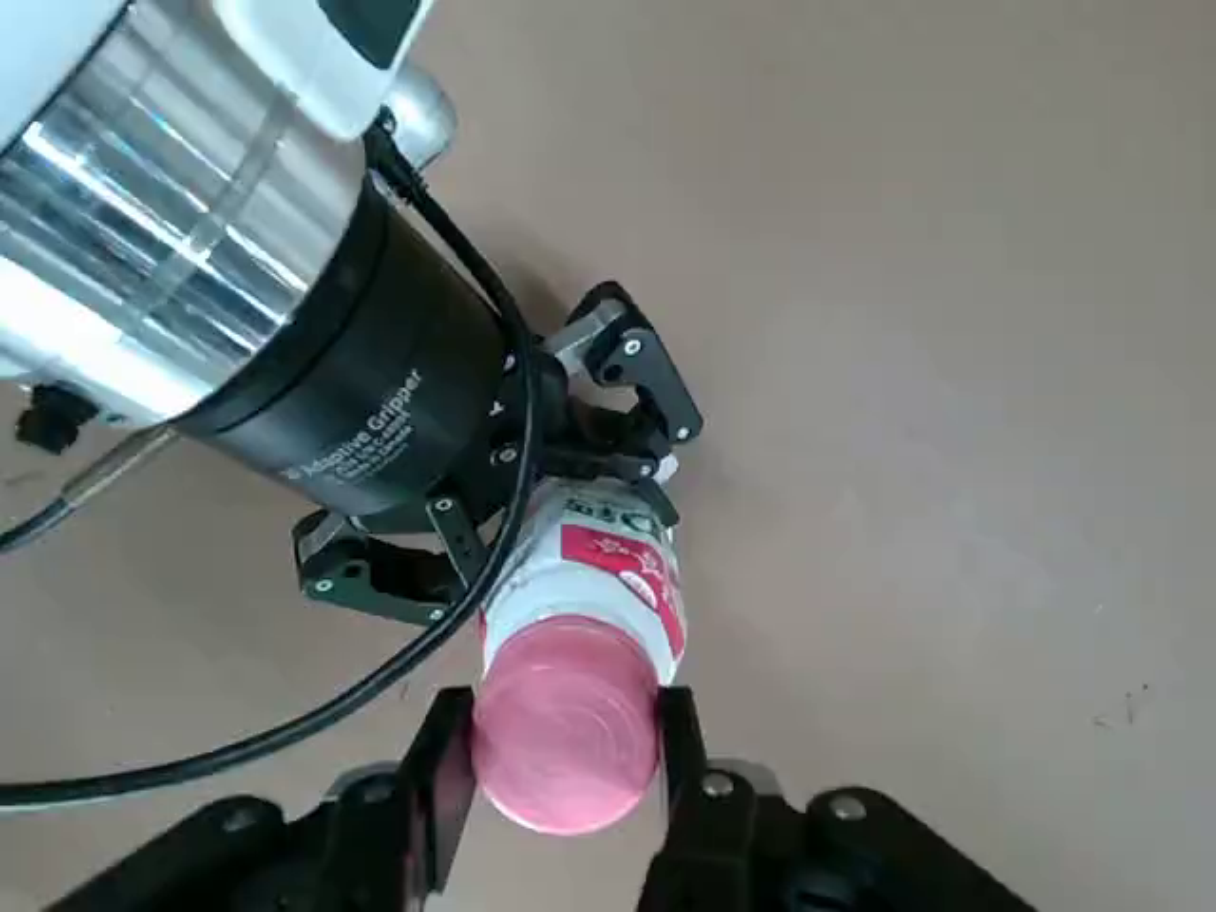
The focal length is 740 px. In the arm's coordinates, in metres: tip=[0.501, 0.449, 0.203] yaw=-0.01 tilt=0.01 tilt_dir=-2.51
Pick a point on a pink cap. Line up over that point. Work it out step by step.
Pink cap: pixel (563, 736)
Spot straight below the gripper: (570, 716)
Gap right in the image ≈ -0.001 m
Gap up in the image ≈ 0.002 m
Image right, in the arm's axes = (cos(yaw), sin(yaw)) = (cos(-0.01), sin(-0.01)) = (1.000, -0.010)
Image up, in the arm's axes = (-sin(yaw), cos(yaw)) = (0.010, 1.000)
Move = gap right × image right + gap up × image up = -0.001 × (1.000, -0.010) + 0.002 × (0.010, 1.000) = (-0.001, 0.002) m
New position = tip + move = (0.501, 0.449) + (-0.001, 0.002) = (0.500, 0.451) m
Length of the move = √((-0.001)² + 0.002²) = 0.002 m
Lined up to begin with (within 0.02 m)? 0.002 < 0.02, so yes
